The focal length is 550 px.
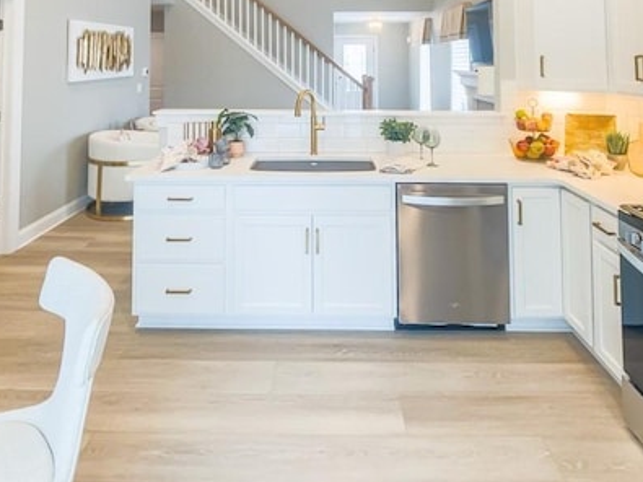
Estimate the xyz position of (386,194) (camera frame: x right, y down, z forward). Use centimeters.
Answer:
(36, -27, 315)

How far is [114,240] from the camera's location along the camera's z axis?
5.02 m

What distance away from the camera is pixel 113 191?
224 inches

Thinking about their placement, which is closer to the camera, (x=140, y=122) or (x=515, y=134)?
(x=515, y=134)

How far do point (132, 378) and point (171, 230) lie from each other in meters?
0.84

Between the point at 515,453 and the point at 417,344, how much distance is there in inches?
38.6

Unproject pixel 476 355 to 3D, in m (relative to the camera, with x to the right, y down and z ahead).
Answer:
(0.81, 0.60, 3.08)

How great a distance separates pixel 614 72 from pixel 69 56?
4.72 m

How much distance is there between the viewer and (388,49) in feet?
35.2

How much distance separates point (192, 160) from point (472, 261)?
5.79 feet

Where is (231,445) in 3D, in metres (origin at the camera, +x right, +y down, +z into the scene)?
(-0.36, 0.81, 2.25)

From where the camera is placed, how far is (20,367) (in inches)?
110

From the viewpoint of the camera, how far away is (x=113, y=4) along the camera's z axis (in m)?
6.15

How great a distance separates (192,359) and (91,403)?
1.93ft

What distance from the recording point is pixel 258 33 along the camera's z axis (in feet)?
26.4

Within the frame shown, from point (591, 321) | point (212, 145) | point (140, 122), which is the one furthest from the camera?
point (140, 122)

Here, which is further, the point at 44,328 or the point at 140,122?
the point at 140,122

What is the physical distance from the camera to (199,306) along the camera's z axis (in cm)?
322

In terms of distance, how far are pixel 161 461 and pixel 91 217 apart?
13.8 feet

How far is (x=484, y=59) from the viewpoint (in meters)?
5.00

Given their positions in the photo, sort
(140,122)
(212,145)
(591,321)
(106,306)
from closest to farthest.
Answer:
1. (106,306)
2. (591,321)
3. (212,145)
4. (140,122)

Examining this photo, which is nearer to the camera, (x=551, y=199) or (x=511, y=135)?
(x=551, y=199)

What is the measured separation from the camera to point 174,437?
2286 mm
